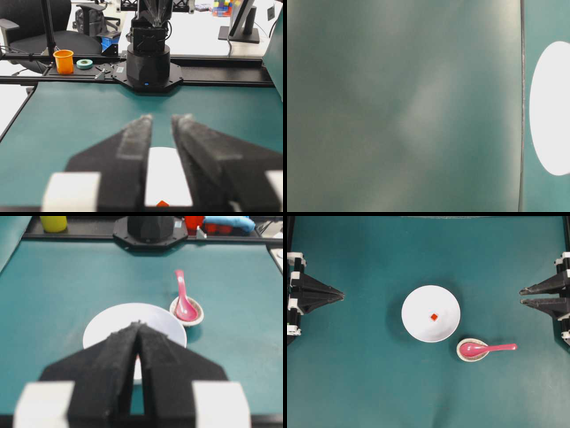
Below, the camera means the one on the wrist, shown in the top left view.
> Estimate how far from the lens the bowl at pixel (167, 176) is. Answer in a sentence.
The depth is 49.3 cm.
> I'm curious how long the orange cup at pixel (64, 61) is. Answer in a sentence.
I'd say 7.4 cm.
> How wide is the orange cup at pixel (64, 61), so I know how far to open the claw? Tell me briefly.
roughly 4.7 cm
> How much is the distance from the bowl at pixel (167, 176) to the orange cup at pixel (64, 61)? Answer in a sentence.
I get 45.9 cm.
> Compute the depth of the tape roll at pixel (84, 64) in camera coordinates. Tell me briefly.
83.6 cm or so.
